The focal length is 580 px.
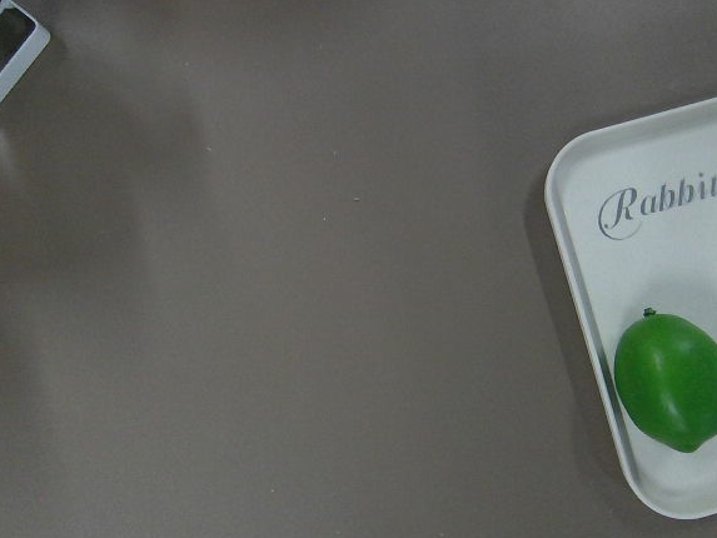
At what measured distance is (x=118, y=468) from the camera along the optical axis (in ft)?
1.069

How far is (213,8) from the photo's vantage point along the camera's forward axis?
343mm

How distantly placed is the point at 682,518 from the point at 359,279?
219mm

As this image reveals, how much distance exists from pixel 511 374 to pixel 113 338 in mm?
228

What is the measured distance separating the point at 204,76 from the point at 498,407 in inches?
10.02

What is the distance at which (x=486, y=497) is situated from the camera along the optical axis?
326mm

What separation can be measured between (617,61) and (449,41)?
9.8 cm

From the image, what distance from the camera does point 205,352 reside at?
1.083ft

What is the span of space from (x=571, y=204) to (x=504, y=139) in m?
0.053

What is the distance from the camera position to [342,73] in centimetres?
34.1

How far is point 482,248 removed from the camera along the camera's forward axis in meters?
0.335

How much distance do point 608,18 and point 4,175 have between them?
363 mm

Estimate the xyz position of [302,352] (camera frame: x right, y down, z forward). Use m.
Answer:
(-0.032, 0.047, 0.330)

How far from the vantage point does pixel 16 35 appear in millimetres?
335

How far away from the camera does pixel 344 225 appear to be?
33.5 cm

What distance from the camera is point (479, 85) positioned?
0.341 m

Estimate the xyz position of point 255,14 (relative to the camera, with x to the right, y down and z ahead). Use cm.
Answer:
(-6.0, -14.9, 34.3)

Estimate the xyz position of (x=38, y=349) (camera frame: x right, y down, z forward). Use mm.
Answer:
(-183, 46, 330)
